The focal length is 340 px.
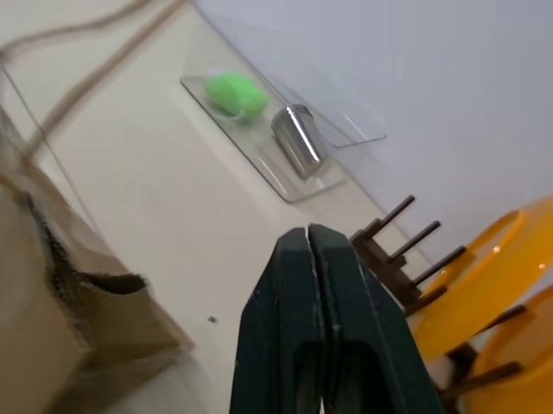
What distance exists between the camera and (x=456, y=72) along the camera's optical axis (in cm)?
44.5

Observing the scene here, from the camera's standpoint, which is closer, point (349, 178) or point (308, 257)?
point (308, 257)

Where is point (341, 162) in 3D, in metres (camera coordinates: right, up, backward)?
(0.112, 0.071, -0.539)

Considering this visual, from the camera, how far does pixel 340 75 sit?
52.4 cm

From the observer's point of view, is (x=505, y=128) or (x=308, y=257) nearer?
(x=308, y=257)

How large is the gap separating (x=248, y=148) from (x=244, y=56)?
10.19 inches

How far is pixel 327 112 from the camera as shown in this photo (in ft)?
1.786

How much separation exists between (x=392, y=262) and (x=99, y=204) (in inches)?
11.50

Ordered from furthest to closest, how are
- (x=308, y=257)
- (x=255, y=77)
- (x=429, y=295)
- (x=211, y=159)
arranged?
1. (x=255, y=77)
2. (x=211, y=159)
3. (x=429, y=295)
4. (x=308, y=257)

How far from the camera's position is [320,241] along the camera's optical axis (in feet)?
0.260

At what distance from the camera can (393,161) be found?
1.674ft

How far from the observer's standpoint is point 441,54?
45.0 centimetres

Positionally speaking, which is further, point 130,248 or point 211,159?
point 211,159

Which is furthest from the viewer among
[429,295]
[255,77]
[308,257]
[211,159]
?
[255,77]

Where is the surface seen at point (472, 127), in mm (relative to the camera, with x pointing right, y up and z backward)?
(268, 107, -448)

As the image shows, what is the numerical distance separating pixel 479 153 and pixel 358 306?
476 millimetres

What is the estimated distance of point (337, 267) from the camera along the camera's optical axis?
0.071 metres

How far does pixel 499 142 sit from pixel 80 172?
0.485m

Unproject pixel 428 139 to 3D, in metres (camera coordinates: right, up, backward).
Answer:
(0.223, 0.097, -0.480)

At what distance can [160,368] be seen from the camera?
21.0 cm

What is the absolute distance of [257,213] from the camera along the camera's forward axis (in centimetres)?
37.2

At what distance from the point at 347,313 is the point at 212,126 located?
0.405m

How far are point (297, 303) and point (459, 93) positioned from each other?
48.7cm
